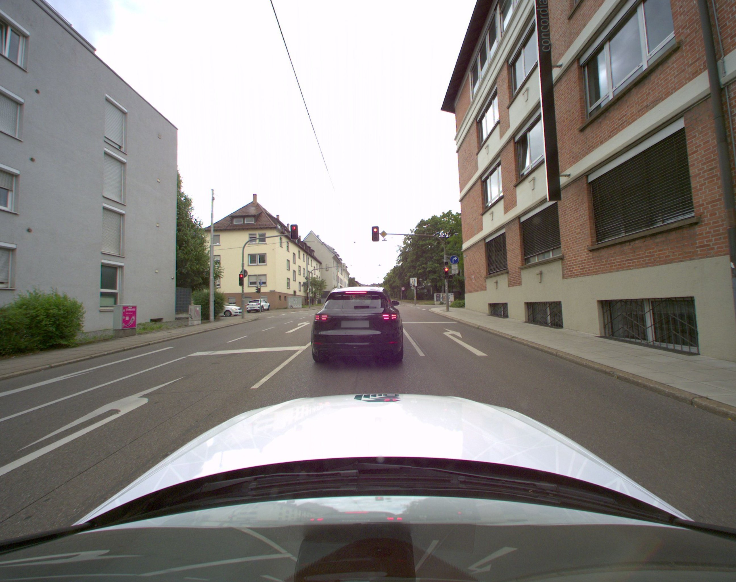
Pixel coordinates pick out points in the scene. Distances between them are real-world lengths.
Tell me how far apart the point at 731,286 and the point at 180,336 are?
16131 millimetres

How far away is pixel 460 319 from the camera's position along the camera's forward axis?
1400cm

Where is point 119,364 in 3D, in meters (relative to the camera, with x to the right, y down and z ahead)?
(-6.41, 1.87, 6.97)

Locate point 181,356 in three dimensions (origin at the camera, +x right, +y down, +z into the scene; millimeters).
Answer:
(-5279, 1816, 7563)

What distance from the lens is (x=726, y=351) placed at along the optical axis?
5073mm

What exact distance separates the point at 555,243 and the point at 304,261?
47.3 metres

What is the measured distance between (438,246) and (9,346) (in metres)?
41.2

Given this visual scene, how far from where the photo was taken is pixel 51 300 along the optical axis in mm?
8852

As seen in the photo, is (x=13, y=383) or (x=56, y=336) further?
(x=56, y=336)

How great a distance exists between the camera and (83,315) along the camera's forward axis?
31.5 feet

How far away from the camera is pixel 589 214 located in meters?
8.27

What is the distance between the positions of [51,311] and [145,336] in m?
3.10

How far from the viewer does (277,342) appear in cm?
903

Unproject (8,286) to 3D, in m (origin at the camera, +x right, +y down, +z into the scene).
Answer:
(-13.10, -0.11, 9.89)

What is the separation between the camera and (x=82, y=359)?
775cm

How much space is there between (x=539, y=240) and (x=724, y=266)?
614 cm

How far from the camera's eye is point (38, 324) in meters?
8.40

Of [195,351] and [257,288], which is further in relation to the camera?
[257,288]

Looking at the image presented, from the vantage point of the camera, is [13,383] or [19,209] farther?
[19,209]

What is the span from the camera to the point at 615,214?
751cm

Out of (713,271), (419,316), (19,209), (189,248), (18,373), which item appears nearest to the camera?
(713,271)

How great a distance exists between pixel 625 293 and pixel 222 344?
11761 mm

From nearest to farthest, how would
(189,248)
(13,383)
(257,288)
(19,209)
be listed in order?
(13,383) → (19,209) → (189,248) → (257,288)
